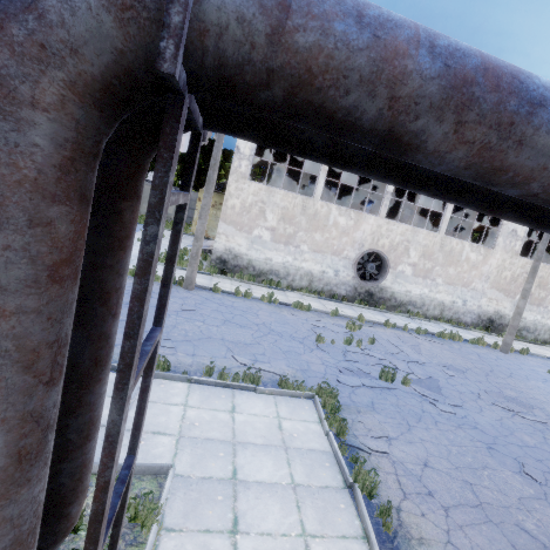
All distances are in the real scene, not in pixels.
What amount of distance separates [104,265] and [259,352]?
936 centimetres

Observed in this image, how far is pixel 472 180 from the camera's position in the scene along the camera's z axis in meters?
1.95

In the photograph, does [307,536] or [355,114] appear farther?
[307,536]

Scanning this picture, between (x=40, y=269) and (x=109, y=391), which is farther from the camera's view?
(x=109, y=391)

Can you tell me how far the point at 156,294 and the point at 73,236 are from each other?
45.2 ft

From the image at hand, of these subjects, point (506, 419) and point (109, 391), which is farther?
point (506, 419)

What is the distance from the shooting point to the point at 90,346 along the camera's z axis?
2759mm

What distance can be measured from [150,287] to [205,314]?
12311 mm

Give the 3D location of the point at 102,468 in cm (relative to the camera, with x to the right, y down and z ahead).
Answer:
(-88, 100, 201)

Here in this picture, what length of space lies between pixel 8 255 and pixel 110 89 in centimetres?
76

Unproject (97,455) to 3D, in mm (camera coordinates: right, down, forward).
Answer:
(-2734, 2830, 6102)

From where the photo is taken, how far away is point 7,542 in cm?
191

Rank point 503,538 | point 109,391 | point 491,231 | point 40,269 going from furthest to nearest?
point 491,231 > point 109,391 > point 503,538 > point 40,269

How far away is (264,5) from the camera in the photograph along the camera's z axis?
1.45m

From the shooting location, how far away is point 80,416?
2.86 metres

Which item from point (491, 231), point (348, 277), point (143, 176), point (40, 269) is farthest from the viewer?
point (491, 231)

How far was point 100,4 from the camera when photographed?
1401 mm

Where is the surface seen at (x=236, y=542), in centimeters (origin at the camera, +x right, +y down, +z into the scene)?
(-50, 358, 503)

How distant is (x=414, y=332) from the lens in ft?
62.0

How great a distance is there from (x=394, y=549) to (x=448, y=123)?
6.05 metres

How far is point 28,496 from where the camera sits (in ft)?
6.37

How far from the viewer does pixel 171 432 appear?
23.0 ft

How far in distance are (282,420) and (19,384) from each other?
23.3 feet
